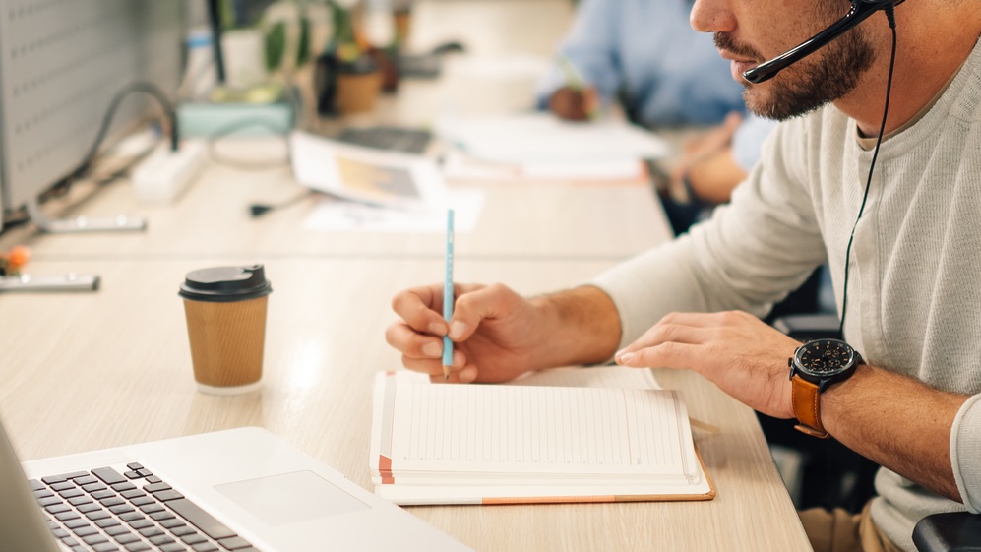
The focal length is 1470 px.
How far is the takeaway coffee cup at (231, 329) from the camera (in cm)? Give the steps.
Edge pixels: (225, 265), (225, 393)
True size ≈ 11.4 cm
Size in pixels = 393 - 265 = 128 px
Distance from the camera = focal length * true size / size in pixels = 1470 * 11.4 / 128 = 130.9 cm
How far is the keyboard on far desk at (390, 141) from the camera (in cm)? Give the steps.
Edge pixels: (339, 133), (430, 142)
True size ≈ 16.3 cm
Size in pixels = sqrt((430 - 339)^2 + (142 - 133)^2) = 91 px
Distance from the camera = focal length * true size / size in pixels = 1470 * 16.3 / 91 = 263.3 cm
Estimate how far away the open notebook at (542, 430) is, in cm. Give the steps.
Edge pixels: (371, 438), (692, 438)
True size ≈ 25.6 cm
Size in pixels = 692 - 371 = 321 px
Distance from the camera = focal length * true size / size in pixels = 1470 * 25.6 / 321 = 117.2 cm
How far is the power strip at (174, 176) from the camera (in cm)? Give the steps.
Edge pixels: (137, 199), (204, 142)
True size ≈ 12.9 cm
Size in pixels = sqrt((204 - 137)^2 + (199 - 142)^2) = 88 px
Distance from the camera = focal length * true size / size in pixels = 1470 * 12.9 / 88 = 215.5 cm
